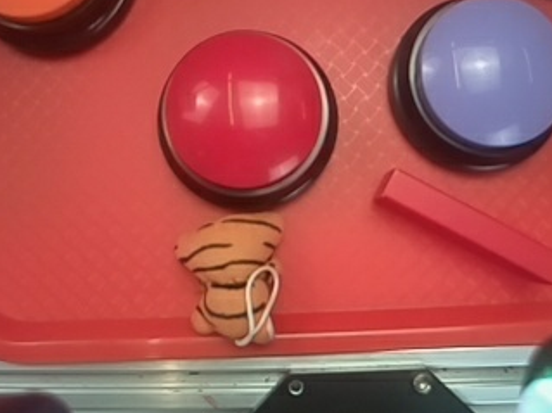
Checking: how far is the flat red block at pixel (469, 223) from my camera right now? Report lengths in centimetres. About 26.4 centimetres from the camera.
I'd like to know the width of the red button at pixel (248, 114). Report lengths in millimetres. 77 millimetres
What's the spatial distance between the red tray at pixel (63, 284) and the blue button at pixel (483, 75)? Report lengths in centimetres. Approximately 23.0 centimetres.
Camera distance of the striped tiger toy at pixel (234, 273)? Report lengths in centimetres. Around 25.3 centimetres.
